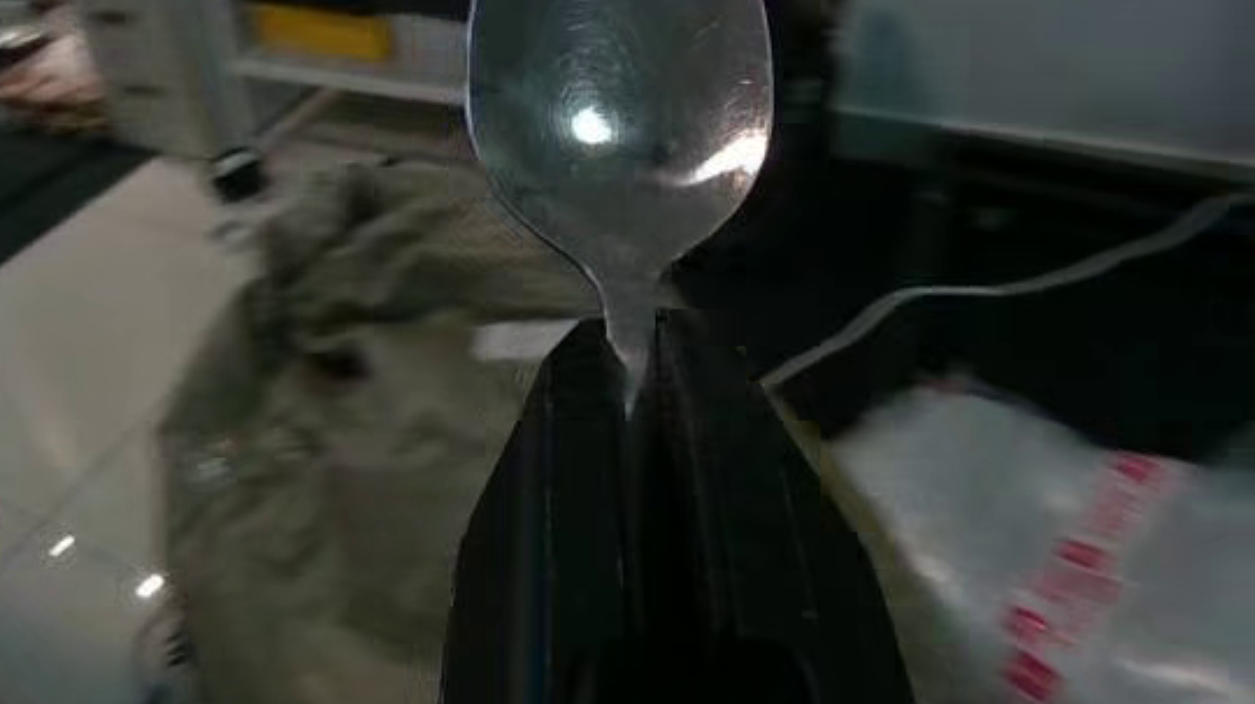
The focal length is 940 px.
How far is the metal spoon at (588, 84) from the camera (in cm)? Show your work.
Real size ≈ 4.1 cm
Endpoints: (465, 84), (772, 84)
Size in pixels = 772 - 465 = 307 px
Distance = focal length × real size / size in pixels = 940 × 4.1 / 307 = 12.6 cm
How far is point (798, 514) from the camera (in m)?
0.07
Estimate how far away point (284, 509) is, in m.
0.59
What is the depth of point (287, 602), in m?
0.57
